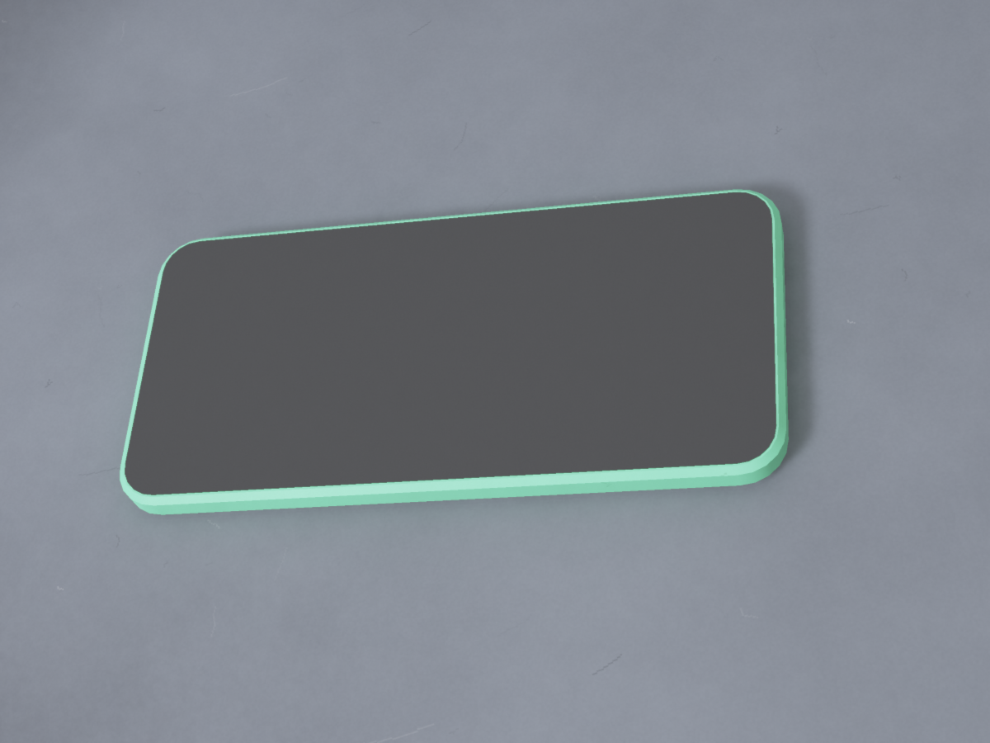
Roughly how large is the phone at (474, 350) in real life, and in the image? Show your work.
True size ≈ 16.0 cm
Edges: (140, 367), (785, 335)
Size in the image = √((785 − 140)² + (367 − 335)²) = 646 px
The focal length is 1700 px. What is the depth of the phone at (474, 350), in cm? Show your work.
Depth = focal length × true size / size in the image = 1700 × 16.0 / 646 = 42.1 cm
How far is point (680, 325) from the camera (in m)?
0.396
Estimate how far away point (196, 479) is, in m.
0.407
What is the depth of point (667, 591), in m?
0.372
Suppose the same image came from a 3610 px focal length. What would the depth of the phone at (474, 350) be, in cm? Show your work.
Depth = focal length × true size / size in the image = 3610 × 16.0 / 646 = 89.4 cm
